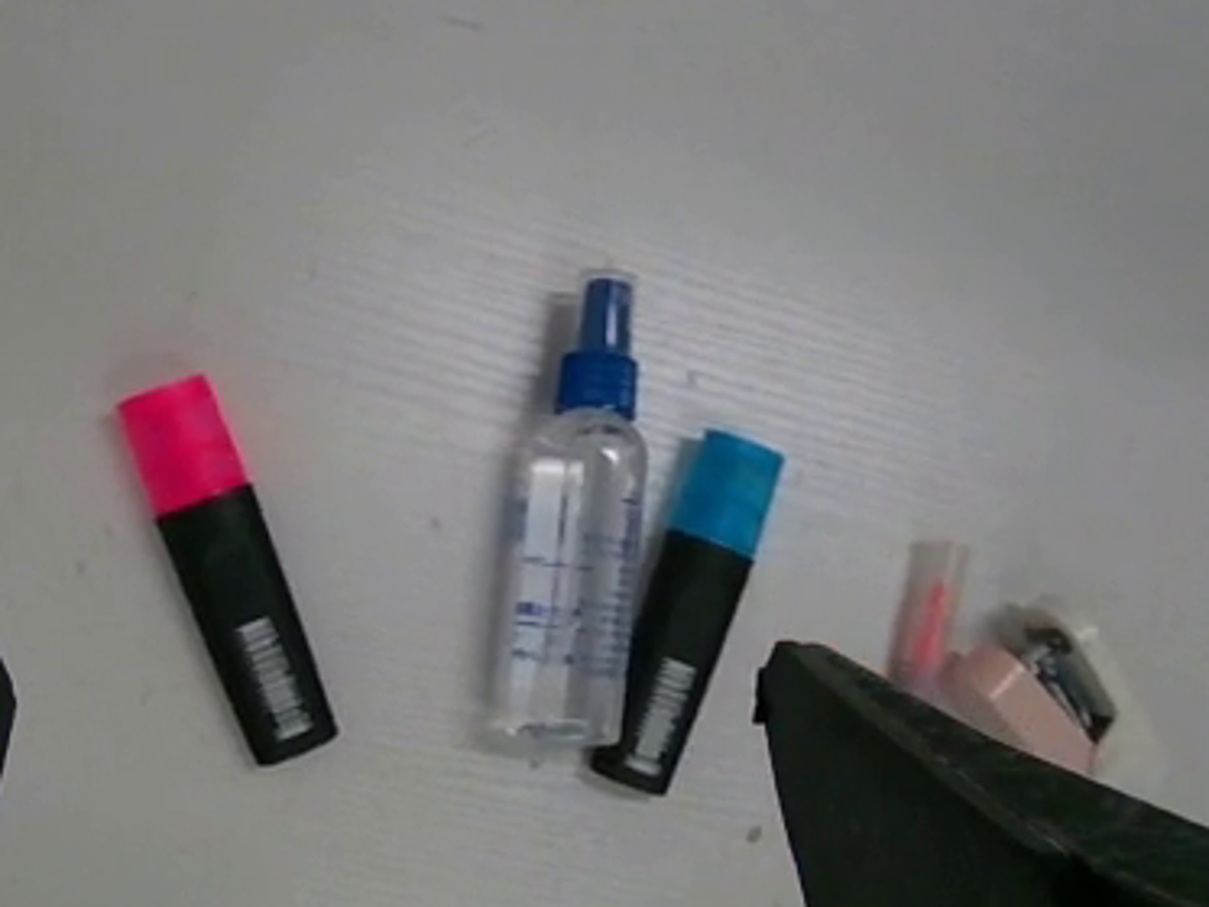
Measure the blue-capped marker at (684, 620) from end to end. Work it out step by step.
Real size: about 10.3 cm
Edge pixels: (630, 784), (744, 443)
Size in pixels = sqrt((744 - 630)^2 + (784 - 443)^2) = 360 px
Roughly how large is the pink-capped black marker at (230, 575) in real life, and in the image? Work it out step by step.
Real size: about 10.3 cm
Edge pixels: (161, 389), (297, 753)
Size in pixels = sqrt((297 - 161)^2 + (753 - 389)^2) = 389 px
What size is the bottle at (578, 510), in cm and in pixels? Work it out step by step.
Real size: about 13.2 cm
Edge pixels: (553, 749), (604, 272)
Size in pixels = sqrt((604 - 553)^2 + (749 - 272)^2) = 480 px
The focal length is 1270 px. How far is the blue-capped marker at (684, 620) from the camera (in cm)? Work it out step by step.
Distance from the camera = focal length * real size / size in pixels = 1270 * 10.3 / 360 = 36.3 cm
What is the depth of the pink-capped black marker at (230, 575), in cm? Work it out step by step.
Distance from the camera = focal length * real size / size in pixels = 1270 * 10.3 / 389 = 33.6 cm
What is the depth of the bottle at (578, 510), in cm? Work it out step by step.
Distance from the camera = focal length * real size / size in pixels = 1270 * 13.2 / 480 = 34.9 cm
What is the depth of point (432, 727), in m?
0.36
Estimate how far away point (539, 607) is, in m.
0.35
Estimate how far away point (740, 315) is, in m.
0.38
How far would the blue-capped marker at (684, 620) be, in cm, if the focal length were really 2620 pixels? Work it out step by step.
Distance from the camera = focal length * real size / size in pixels = 2620 * 10.3 / 360 = 75.0 cm
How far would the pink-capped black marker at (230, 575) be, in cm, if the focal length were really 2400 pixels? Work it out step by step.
Distance from the camera = focal length * real size / size in pixels = 2400 * 10.3 / 389 = 63.5 cm
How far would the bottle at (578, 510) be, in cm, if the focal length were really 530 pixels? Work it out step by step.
Distance from the camera = focal length * real size / size in pixels = 530 * 13.2 / 480 = 14.6 cm
